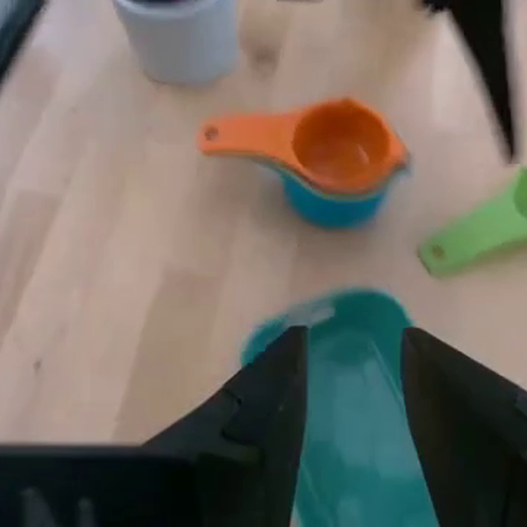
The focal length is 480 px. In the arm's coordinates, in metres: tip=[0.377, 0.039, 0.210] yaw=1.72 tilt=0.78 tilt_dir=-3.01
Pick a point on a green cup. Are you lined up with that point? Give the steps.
Green cup: at (508, 220)
Where the gripper would land, going straight down: (324, 428)
Error right in the picture ≈ 0.136 m
Error up in the picture ≈ 0.142 m
Picture right, in the arm's axes = (cos(yaw), sin(yaw)) = (cos(1.72), sin(1.72)) = (-0.149, 0.989)
Picture up, in the arm's axes = (-sin(yaw), cos(yaw)) = (-0.989, -0.149)
Move = error right · picture right + error up · picture up = 0.136 · (-0.149, 0.989) + 0.142 · (-0.989, -0.149) = (-0.161, 0.113) m
Goal = tip + move = (0.377, 0.039) + (-0.161, 0.113) = (0.216, 0.152) m
Length of the move = √((-0.161)² + 0.113²) = 0.197 m
Lined up (within 0.02 m)? 0.197 ≥ 0.02, so no
